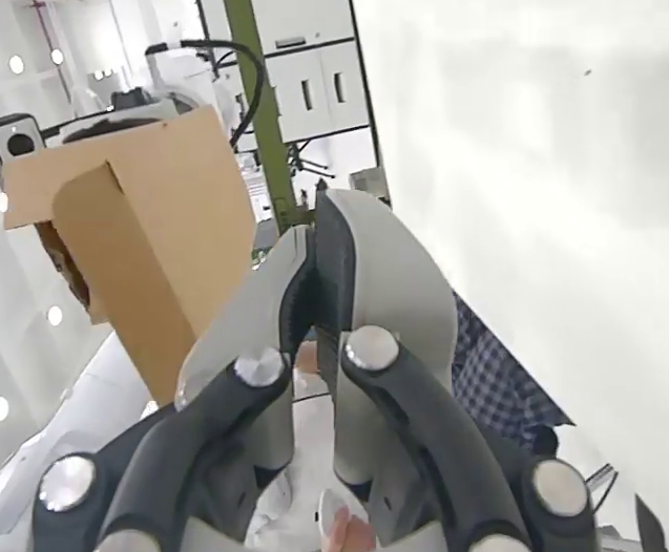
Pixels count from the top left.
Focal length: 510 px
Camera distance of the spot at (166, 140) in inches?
8.9
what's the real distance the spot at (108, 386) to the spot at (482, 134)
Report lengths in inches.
20.1
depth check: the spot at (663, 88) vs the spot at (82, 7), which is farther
spot at (82, 7)
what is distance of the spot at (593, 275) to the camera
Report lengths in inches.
12.0
